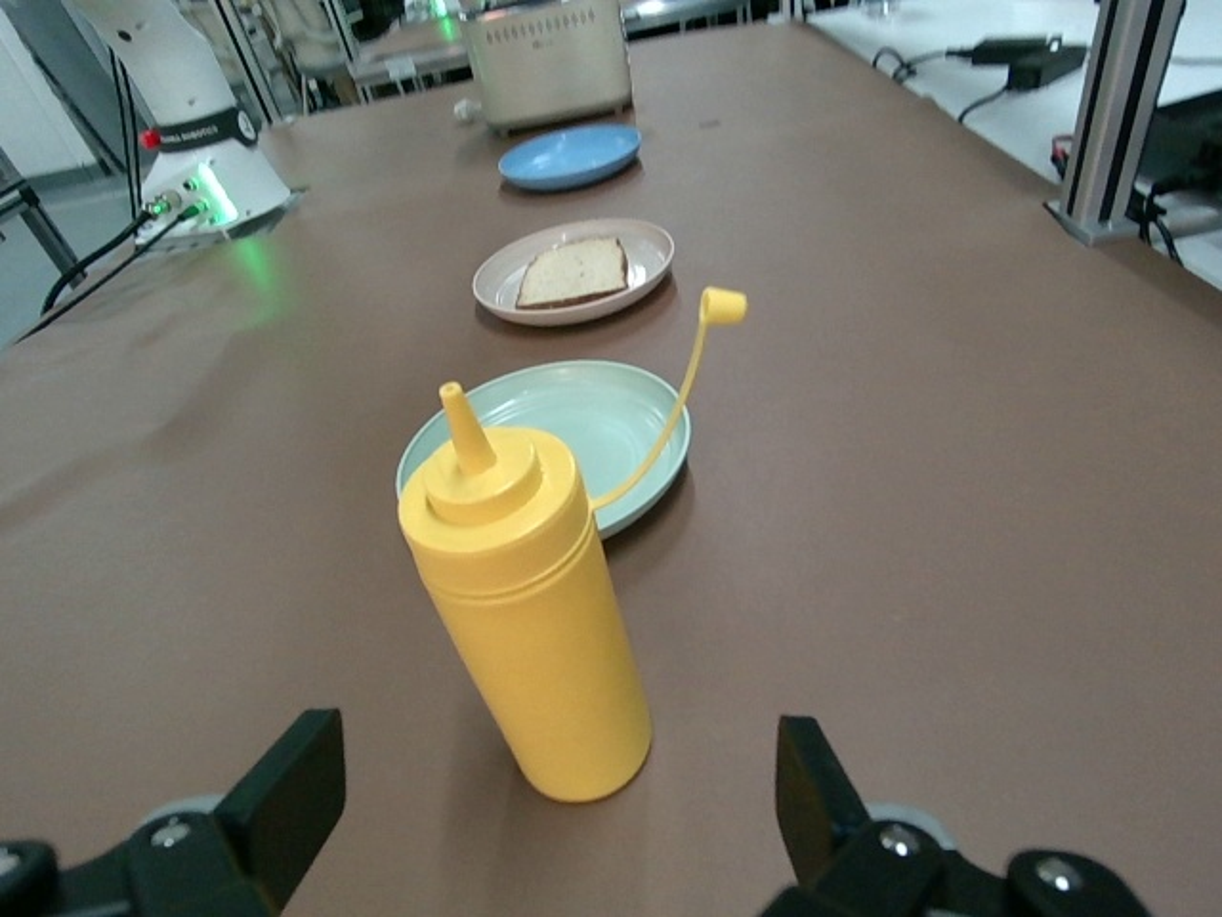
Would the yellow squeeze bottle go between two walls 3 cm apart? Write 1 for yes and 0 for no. 0
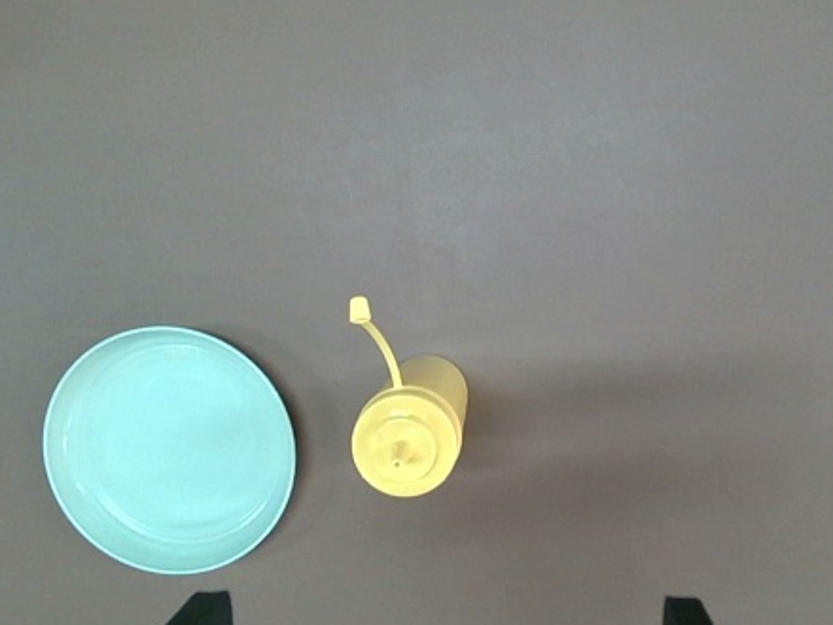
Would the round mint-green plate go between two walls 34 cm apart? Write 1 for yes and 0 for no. 1
